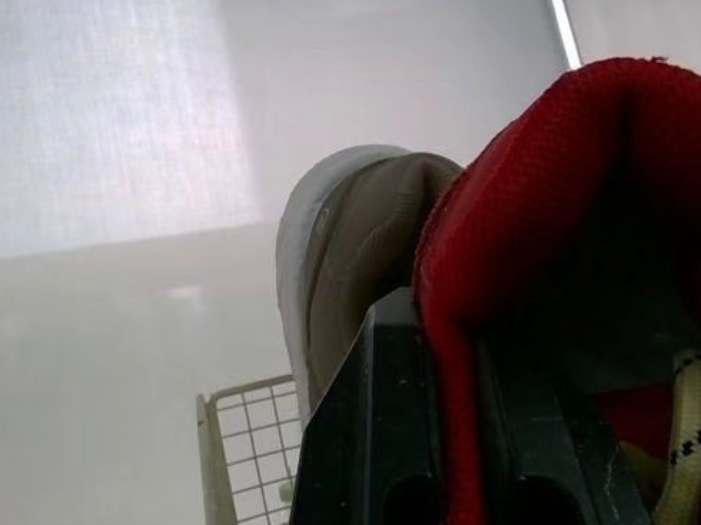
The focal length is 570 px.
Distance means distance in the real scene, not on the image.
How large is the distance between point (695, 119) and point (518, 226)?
2.4 cm

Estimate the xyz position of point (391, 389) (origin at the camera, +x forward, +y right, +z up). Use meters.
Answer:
(0.064, 0.005, -0.014)

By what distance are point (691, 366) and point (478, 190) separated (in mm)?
39

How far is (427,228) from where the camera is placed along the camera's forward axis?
3.29 inches

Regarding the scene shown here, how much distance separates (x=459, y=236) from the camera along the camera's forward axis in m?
0.068

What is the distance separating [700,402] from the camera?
0.228 feet

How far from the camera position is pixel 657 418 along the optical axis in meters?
0.077

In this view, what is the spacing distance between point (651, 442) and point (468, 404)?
2.9 centimetres

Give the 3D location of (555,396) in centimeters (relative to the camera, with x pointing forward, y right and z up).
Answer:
(6.3, 2.3, -1.5)

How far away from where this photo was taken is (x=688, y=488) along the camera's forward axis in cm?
6.5

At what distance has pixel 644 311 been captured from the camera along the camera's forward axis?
81mm

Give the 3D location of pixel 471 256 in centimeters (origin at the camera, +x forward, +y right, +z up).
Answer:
(6.8, 1.5, 0.1)

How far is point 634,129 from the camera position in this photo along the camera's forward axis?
0.218 feet

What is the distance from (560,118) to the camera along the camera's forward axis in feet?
0.212

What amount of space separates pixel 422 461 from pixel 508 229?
28 millimetres

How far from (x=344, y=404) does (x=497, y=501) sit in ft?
0.065

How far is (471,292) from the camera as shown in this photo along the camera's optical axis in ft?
0.229
